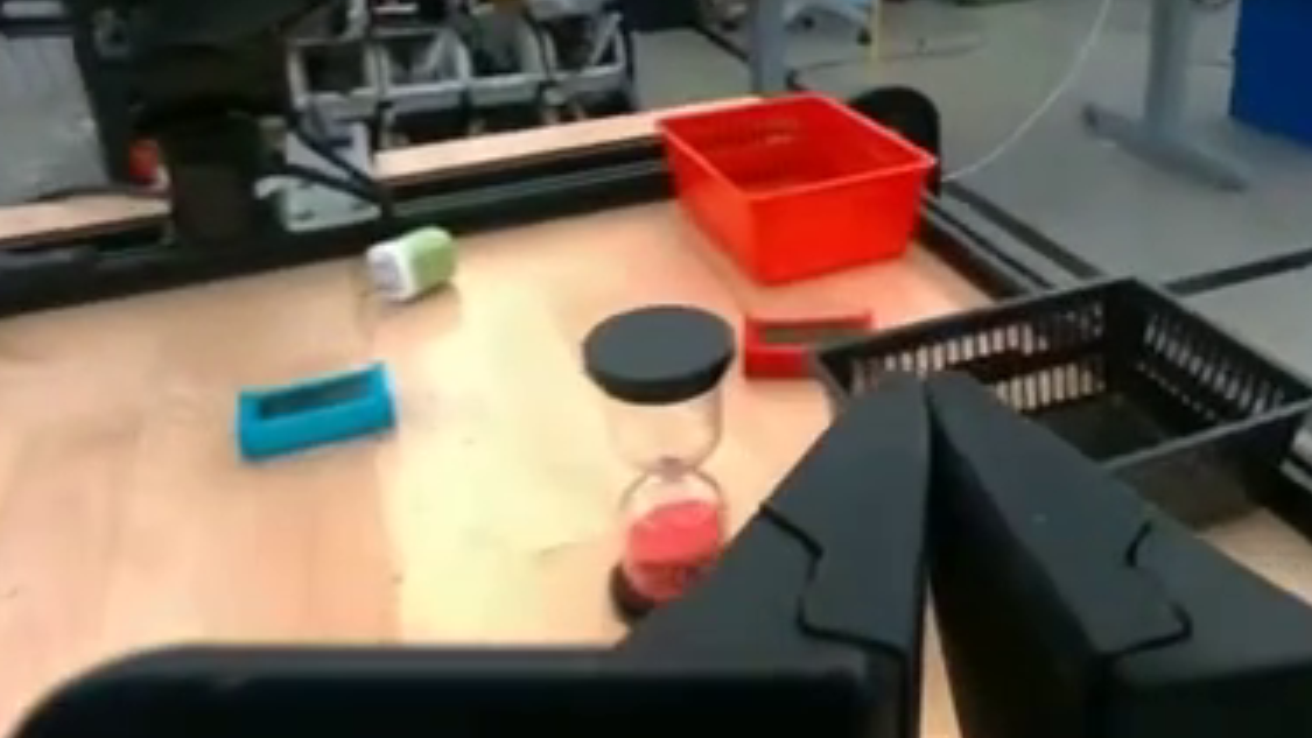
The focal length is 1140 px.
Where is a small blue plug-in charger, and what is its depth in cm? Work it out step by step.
Position in the image: (337, 407)
Edge pixels: (237, 428), (388, 399)
Size in pixels = sqrt((388 - 237)^2 + (428 - 399)^2) = 154 px
Actual size ≈ 6.0 cm
Distance = focal length * actual size / size in pixels = 1140 * 6.0 / 154 = 44.4 cm
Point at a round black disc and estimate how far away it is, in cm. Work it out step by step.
Position in the image: (656, 351)
Edge pixels: (586, 355), (732, 355)
Size in pixels = 732 - 586 = 146 px
Actual size ≈ 4.4 cm
Distance = focal length * actual size / size in pixels = 1140 * 4.4 / 146 = 34.4 cm
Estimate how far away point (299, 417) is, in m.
0.47
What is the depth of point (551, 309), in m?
0.58
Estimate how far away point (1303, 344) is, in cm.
201.1
